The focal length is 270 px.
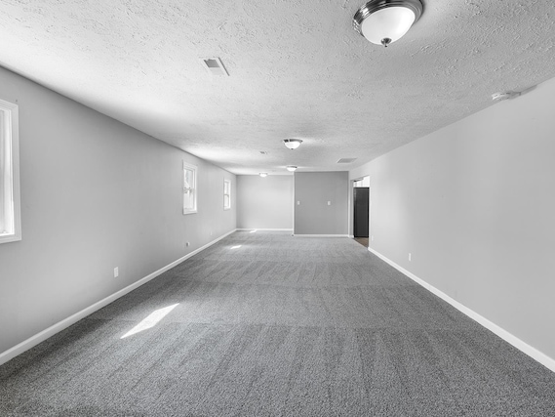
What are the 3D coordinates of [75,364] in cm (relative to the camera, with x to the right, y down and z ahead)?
(-155, 120, 204)

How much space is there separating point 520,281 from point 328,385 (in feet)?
6.37

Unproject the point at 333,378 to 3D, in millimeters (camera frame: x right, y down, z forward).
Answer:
(395, 1211, 1923)

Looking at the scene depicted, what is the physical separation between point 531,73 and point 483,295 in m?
2.07

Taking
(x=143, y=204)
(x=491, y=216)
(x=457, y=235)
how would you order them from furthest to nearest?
(x=143, y=204), (x=457, y=235), (x=491, y=216)

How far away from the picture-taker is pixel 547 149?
215cm

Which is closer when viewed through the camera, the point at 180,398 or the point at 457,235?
the point at 180,398

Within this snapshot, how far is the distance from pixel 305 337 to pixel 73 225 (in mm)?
2567

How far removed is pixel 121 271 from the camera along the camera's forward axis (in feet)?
11.5

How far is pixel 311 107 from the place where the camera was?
287cm

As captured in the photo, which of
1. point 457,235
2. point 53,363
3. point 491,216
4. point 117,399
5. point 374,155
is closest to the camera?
point 117,399

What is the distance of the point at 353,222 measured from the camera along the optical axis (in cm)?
907

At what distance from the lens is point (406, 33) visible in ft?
5.25

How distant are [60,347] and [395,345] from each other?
289cm

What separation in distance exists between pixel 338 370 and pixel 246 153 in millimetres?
4594

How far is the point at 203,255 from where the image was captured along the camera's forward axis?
6.06 m

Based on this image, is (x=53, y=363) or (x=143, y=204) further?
(x=143, y=204)

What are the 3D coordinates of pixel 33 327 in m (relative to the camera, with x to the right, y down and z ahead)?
(-2.12, 1.03, 2.30)

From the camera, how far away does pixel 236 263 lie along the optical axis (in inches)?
212

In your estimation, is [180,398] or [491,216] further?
[491,216]

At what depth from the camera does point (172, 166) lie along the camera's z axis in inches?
195

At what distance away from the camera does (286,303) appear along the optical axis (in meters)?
3.34

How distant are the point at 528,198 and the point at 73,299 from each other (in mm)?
4359
